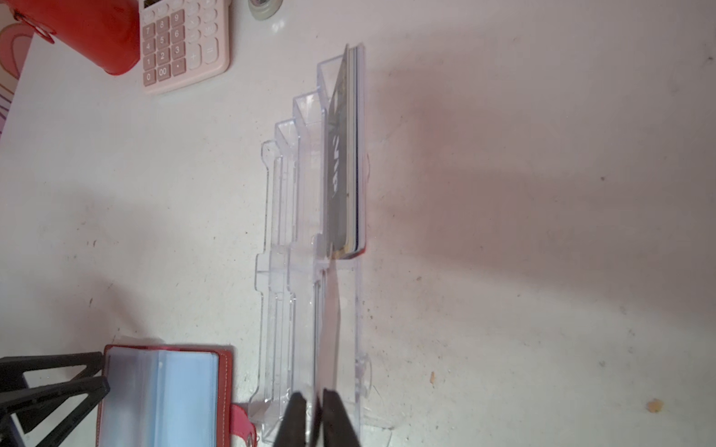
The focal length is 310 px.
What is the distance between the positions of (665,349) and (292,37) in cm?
34.1

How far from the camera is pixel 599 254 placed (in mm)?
207

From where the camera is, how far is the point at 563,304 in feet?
0.672

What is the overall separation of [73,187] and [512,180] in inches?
18.78

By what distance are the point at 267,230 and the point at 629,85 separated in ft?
0.862

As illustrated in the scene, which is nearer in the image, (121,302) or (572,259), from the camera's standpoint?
(572,259)

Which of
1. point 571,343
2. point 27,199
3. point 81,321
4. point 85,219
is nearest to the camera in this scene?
point 571,343

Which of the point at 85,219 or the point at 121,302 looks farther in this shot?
the point at 85,219

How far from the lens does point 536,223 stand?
21.7 centimetres

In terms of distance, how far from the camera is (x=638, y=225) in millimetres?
205

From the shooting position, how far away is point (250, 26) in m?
0.310

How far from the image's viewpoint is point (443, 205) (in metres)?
0.232

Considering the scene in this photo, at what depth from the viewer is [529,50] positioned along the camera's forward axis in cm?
24.0

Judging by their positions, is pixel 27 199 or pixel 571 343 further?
pixel 27 199

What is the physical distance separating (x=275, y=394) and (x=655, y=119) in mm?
303

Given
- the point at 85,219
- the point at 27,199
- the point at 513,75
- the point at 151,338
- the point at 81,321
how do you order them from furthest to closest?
the point at 27,199
the point at 85,219
the point at 81,321
the point at 151,338
the point at 513,75

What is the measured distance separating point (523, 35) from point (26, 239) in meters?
0.590

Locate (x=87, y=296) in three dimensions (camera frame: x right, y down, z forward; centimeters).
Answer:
(-30.7, 7.8, 29.9)

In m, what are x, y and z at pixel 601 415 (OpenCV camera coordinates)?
(0.132, 0.100, 0.191)

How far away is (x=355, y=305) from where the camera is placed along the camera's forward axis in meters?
0.231

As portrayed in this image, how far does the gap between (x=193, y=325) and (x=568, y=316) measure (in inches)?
11.21

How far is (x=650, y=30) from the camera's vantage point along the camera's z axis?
0.739 ft

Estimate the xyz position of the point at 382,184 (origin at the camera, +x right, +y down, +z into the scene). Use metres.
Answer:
(0.016, -0.028, 0.245)
